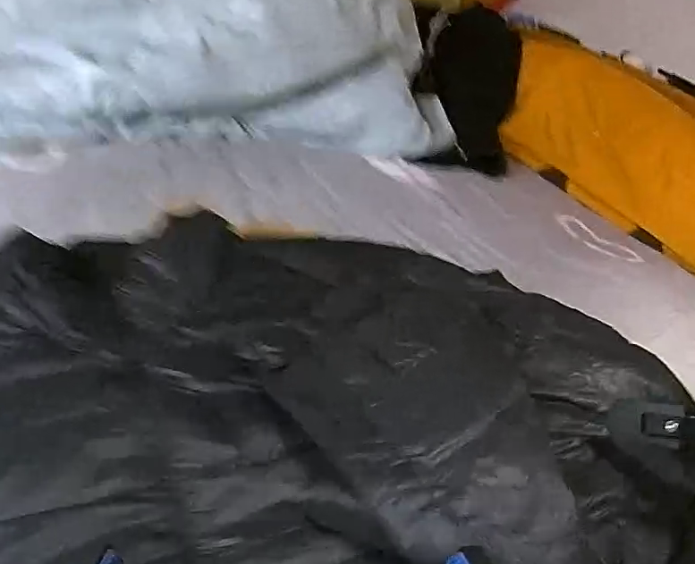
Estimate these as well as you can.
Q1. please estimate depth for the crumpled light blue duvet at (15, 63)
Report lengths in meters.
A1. 0.492 m.

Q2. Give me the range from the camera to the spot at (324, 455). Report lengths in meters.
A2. 0.249 m.

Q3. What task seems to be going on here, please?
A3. Possibly handling or folding a black fabric item

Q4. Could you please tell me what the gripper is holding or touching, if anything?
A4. It isn't clear whether the gripper is holding or touching anything, though its tips appear over the black fabric.

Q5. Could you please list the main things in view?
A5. Black shiny fabric item, pale blue bedding, light patterned sheet, orange fabric, black item

